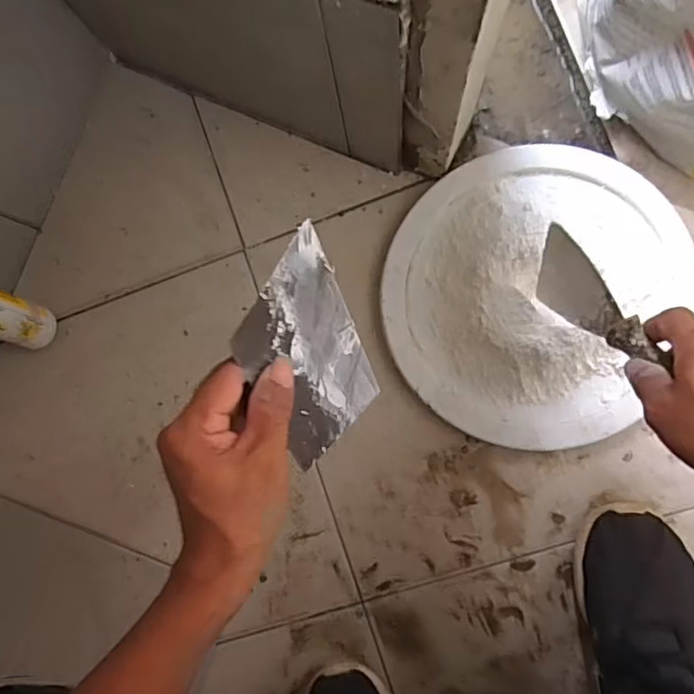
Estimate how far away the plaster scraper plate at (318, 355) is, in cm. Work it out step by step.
Edge pixels: (308, 220), (302, 469)
Real size ≈ 16.4 cm
Size in the image = √((308 − 302)² + (469 − 220)²) = 249 px
Focal length ≈ 570 px
Depth = focal length × real size ÷ size in the image = 570 × 16.4 ÷ 249 = 37.5 cm
